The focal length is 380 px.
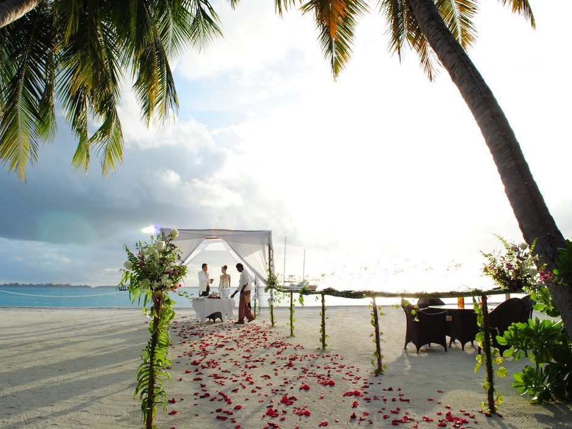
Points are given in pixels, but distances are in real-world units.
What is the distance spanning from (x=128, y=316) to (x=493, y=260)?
42.2 feet

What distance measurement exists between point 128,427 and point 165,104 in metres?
5.84

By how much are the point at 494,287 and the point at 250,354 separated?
4.24 m

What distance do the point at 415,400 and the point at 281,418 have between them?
1591mm

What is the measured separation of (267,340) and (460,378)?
415 cm

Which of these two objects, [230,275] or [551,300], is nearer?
[551,300]

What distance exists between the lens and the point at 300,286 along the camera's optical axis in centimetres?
974

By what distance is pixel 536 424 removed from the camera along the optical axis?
362cm

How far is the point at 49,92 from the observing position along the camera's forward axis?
7.76 metres

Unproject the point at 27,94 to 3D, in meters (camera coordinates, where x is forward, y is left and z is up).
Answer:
(6.85, 4.69, 2.18)

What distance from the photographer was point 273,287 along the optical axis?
1087cm

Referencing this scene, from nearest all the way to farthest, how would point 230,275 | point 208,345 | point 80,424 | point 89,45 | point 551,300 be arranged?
point 80,424 < point 551,300 < point 89,45 < point 208,345 < point 230,275

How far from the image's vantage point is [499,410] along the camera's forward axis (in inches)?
158

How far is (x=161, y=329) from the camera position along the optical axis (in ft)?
11.8

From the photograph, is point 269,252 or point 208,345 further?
point 269,252

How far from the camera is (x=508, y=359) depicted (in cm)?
665

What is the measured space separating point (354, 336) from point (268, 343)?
2157 mm

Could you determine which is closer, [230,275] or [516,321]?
[516,321]

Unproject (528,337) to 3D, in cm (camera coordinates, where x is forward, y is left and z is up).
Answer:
(413, -257, -130)

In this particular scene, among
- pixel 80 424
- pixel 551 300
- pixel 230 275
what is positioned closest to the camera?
pixel 80 424

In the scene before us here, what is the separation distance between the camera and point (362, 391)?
15.3 feet

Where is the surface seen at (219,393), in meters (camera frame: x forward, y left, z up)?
(4.49, 0.78, -2.11)

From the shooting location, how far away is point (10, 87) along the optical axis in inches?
269
